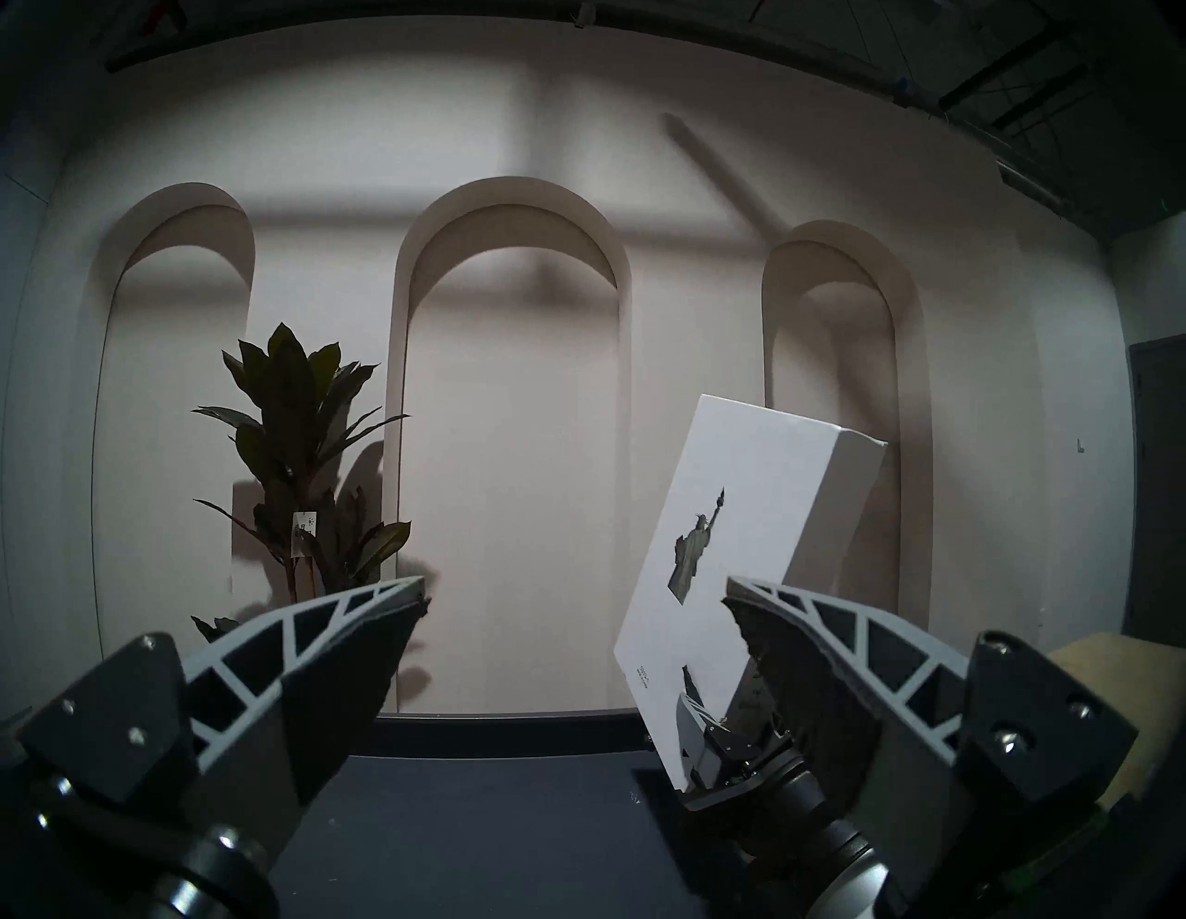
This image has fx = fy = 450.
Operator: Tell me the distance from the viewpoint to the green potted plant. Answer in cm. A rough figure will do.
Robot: 109cm
